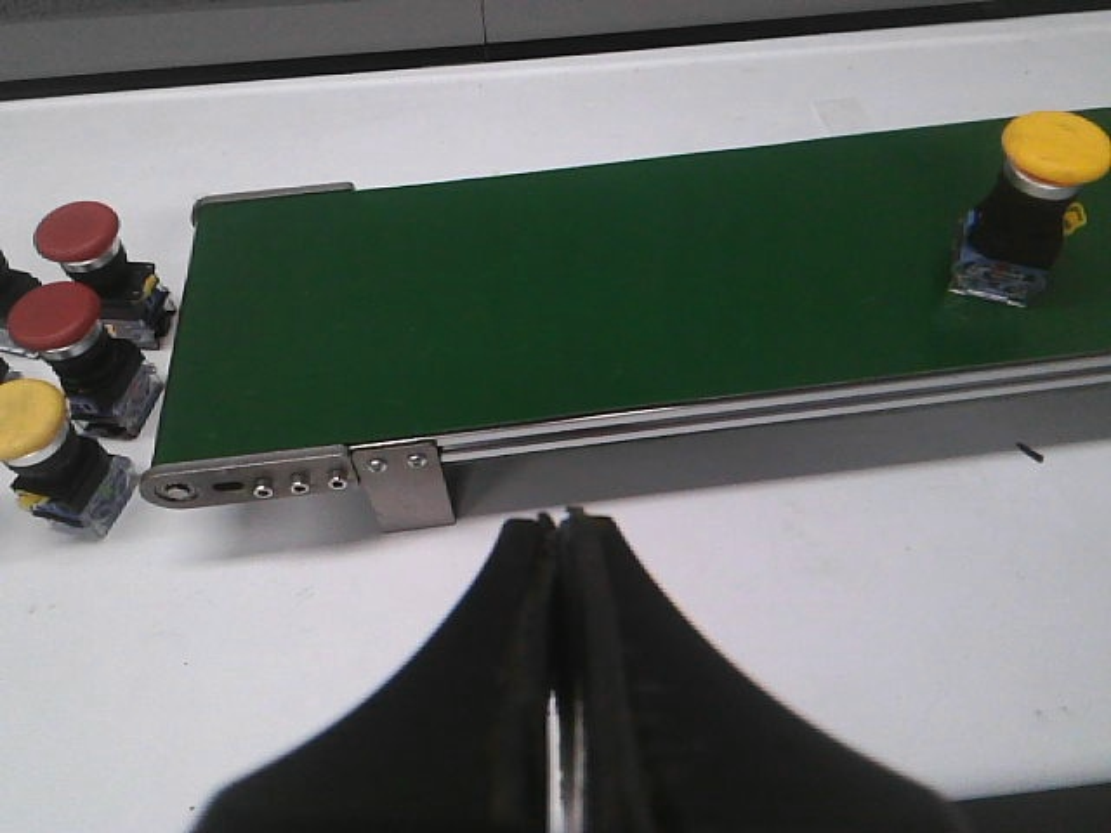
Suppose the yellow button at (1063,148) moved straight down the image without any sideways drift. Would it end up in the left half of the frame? No
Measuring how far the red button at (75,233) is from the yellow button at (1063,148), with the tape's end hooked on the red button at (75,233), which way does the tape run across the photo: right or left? Right
